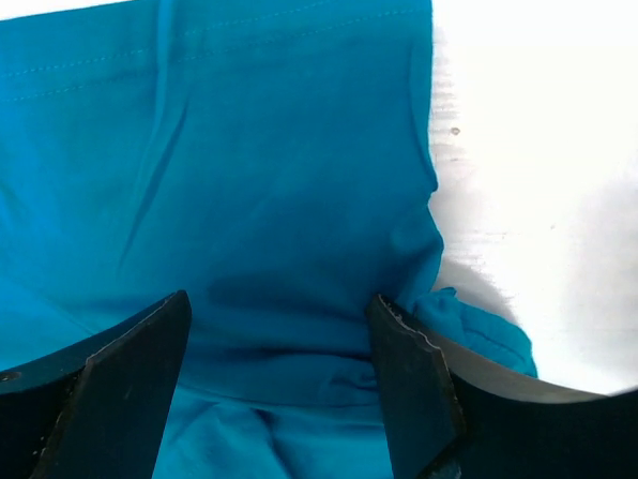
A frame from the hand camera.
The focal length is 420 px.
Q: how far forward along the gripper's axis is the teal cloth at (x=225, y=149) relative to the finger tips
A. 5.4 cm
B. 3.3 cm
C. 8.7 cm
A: B.
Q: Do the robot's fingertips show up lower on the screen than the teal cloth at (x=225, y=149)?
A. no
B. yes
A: B.
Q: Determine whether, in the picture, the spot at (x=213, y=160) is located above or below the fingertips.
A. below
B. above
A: B.
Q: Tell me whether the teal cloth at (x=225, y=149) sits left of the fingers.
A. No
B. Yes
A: B.
